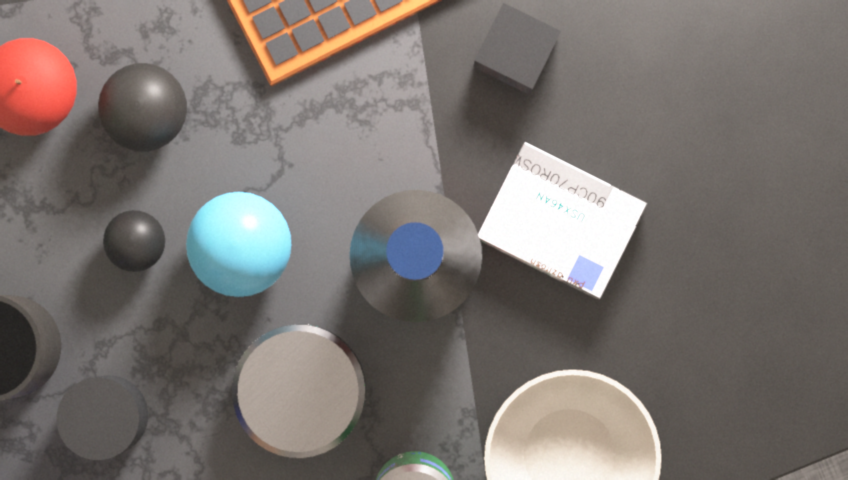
Does a 5.2 centimetres opening suffice to grasp the box at x=561, y=221 across its width? (Y/N) -> N
how wide would u say the can at x=298, y=390 is
(Unit: cm) Roughly is fine. Don't use digits. -> Eight centimetres
The ball at x=238, y=244 is how far from the camera in cm? Roughly is fine. Don't use digits. -> One hundred forty-seven centimetres
Could you tell me whether the ball at x=238, y=244 would fit into a gap 8 centimetres wide? (Y/N) -> Y
What's the range from the camera to the box at x=561, y=221 in cm? Roughly is fine. Don't use digits. -> One hundred fifty-one centimetres
If I'm looking through this camera, how far away is the can at x=298, y=390 in cm? Roughly is fine. Don't use digits. -> One hundred fifty centimetres
